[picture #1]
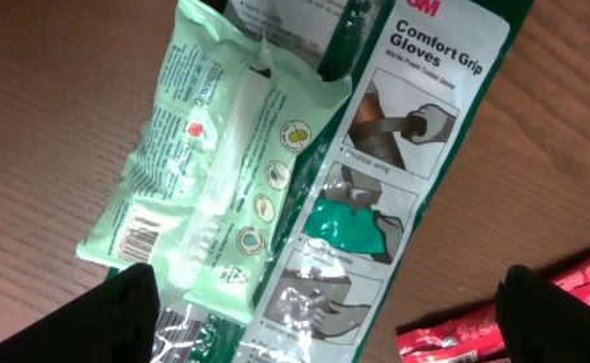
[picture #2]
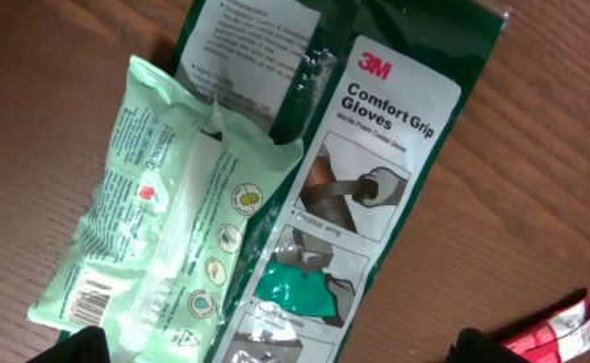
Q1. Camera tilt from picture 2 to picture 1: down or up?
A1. Down.

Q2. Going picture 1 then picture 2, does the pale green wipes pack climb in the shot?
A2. No.

